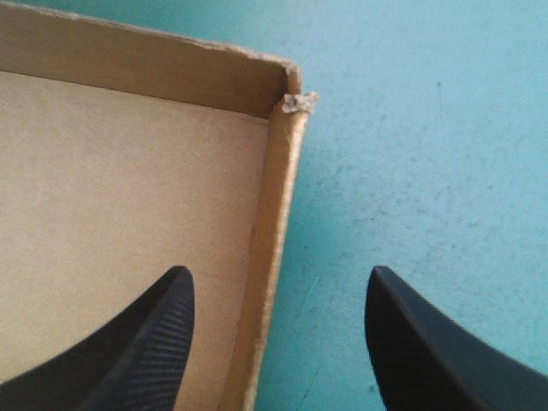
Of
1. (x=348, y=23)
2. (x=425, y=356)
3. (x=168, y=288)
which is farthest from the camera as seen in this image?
(x=348, y=23)

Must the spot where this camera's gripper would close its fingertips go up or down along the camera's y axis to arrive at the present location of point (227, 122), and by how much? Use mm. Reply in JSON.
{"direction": "up", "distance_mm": 67}

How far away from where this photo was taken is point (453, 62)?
22.9 cm

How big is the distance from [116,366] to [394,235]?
18.8 centimetres

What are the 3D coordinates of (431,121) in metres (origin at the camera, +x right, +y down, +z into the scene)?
(0.086, -0.035, 0.231)

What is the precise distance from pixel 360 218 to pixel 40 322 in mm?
187

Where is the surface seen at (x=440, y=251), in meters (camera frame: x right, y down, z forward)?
(0.092, 0.036, 0.234)

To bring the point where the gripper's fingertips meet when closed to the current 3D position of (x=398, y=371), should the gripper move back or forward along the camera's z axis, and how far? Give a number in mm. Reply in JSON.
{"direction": "back", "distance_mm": 27}

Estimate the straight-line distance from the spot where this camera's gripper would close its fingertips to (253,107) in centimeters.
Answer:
11.6

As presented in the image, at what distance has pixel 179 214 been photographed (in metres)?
0.236

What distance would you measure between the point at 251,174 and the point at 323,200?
43 millimetres

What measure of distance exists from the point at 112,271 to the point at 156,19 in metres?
0.141

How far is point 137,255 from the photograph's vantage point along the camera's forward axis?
23.7cm

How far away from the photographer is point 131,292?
237 mm

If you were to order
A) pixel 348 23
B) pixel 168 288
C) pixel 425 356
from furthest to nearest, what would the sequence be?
1. pixel 348 23
2. pixel 168 288
3. pixel 425 356

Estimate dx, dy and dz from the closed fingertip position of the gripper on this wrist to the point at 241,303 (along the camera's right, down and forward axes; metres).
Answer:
(-0.019, 0.033, 0.113)

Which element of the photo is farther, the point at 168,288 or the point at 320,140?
the point at 320,140

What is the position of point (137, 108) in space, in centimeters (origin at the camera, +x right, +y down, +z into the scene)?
(-7.5, -4.3, 23.4)

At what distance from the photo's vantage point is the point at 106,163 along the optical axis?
235mm

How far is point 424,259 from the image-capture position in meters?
0.235

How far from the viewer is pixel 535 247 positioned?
233 mm

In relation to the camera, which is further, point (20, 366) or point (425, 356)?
point (20, 366)

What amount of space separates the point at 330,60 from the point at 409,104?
4.9cm

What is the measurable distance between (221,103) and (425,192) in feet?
0.396

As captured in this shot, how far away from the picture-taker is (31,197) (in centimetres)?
23.5

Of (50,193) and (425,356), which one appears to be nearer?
(425,356)

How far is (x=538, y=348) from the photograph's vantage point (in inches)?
9.25
